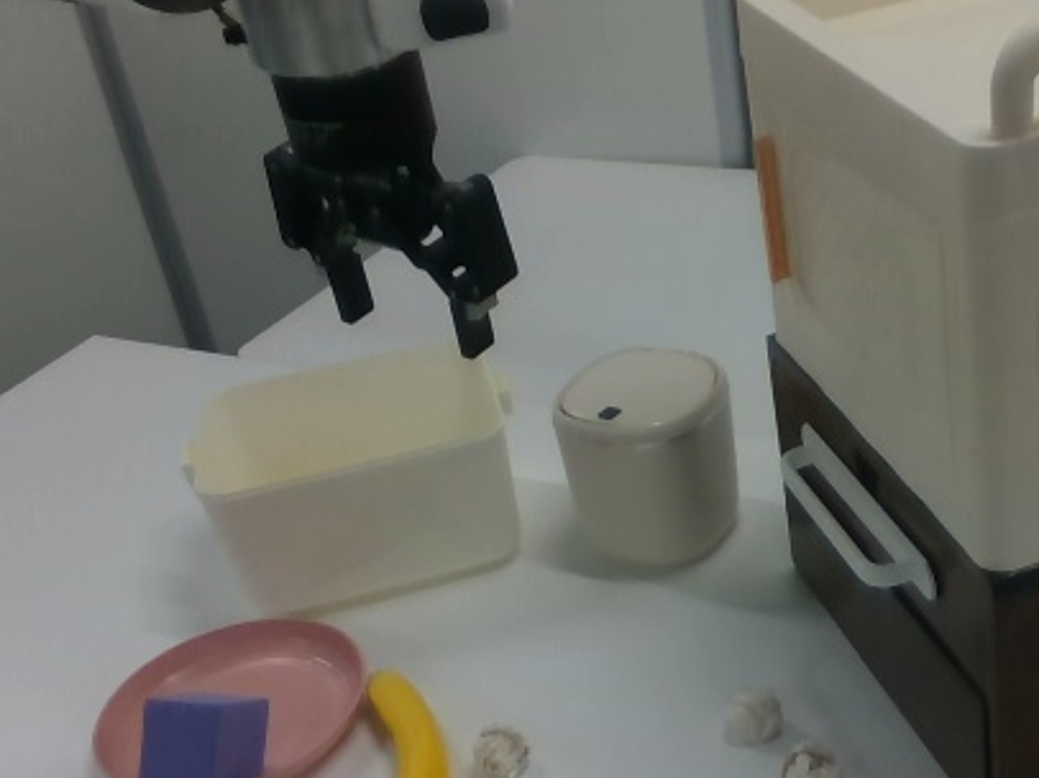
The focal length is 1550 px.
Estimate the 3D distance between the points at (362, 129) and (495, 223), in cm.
8.2
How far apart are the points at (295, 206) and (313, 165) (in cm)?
8.0
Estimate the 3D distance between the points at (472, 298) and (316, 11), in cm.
16.7
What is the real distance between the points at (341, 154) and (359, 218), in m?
0.06
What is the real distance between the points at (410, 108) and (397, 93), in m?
0.01
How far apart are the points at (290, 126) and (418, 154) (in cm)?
6.4
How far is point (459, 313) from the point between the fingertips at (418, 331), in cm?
5.8
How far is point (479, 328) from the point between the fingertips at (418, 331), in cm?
5.9
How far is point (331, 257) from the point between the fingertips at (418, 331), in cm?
6.2
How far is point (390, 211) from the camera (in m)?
0.81
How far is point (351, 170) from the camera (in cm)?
78.0
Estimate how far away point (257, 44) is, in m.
0.75
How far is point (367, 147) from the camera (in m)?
0.77
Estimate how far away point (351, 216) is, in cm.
83.5
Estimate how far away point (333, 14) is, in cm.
72.6
